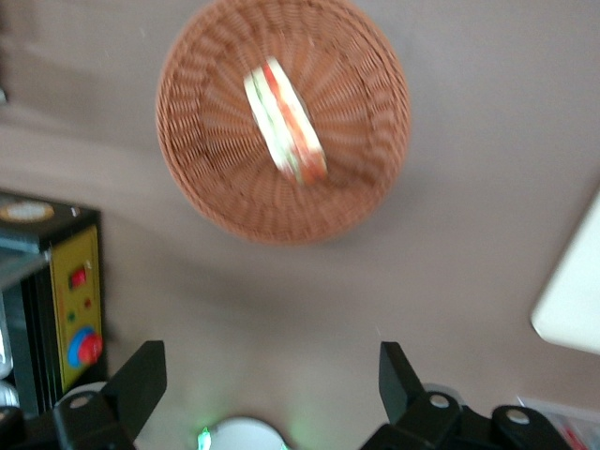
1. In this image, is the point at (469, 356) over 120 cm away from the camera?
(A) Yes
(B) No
(B)
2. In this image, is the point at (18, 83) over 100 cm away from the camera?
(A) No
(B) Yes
(A)
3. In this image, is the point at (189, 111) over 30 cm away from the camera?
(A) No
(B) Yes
(B)
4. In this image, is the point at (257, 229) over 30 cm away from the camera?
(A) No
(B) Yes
(B)
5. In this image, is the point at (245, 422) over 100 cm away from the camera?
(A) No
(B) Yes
(A)
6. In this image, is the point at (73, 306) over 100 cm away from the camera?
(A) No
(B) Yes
(A)
